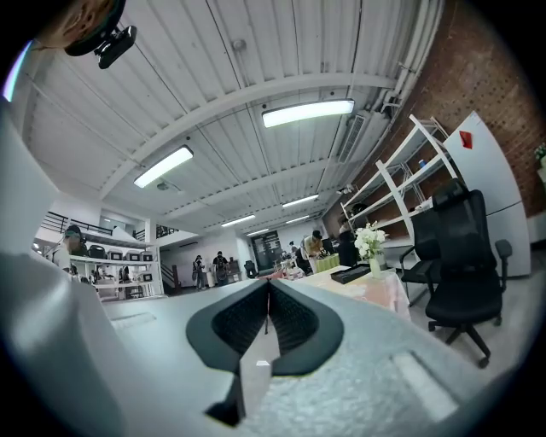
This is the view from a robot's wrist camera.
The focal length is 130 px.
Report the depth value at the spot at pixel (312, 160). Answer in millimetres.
2851
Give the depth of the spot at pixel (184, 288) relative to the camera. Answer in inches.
168.2
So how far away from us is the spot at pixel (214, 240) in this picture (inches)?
191.5
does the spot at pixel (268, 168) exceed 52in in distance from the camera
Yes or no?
yes
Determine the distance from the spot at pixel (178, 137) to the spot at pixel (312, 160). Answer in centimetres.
273.5
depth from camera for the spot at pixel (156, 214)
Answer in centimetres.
302.2
